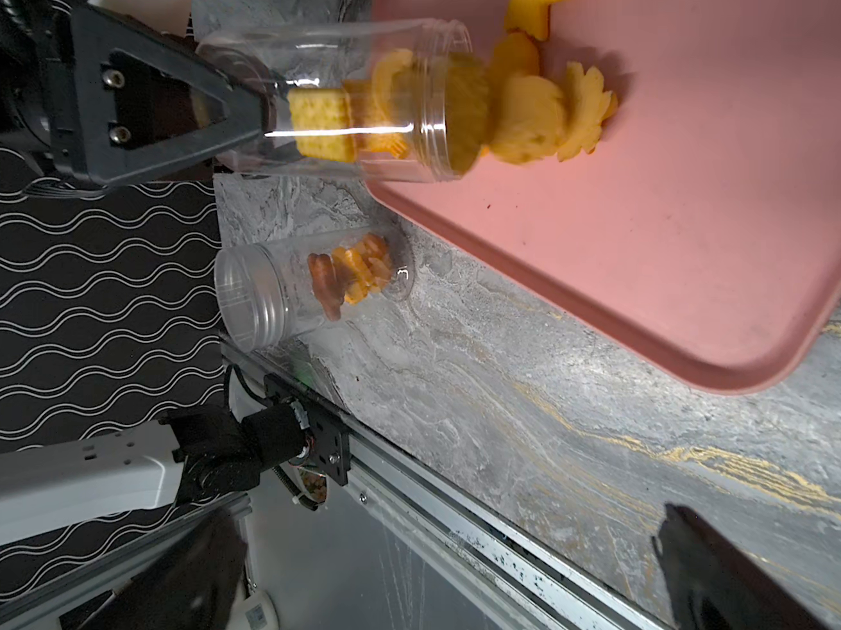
Direction to move the gripper sideways, away from the emptied jar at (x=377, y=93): right.
The horizontal direction the emptied jar must move in the image to reach the pink tray at (x=791, y=43) is right.
